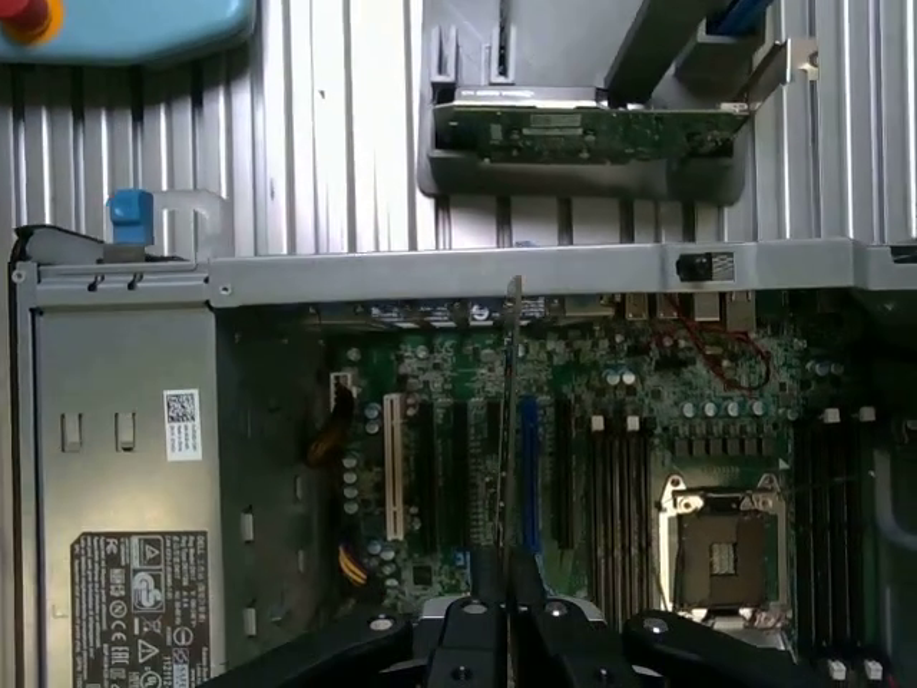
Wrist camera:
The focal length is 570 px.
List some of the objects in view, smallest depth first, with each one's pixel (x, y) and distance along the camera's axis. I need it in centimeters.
1. open metal computer case: [219, 453], 20.4 cm
2. blue plastic clip: [131, 211], 20.6 cm
3. blue emergency stop box: [79, 32], 33.1 cm
4. green computer motherboard: [654, 453], 34.5 cm
5. grey plastic holder: [530, 43], 35.6 cm

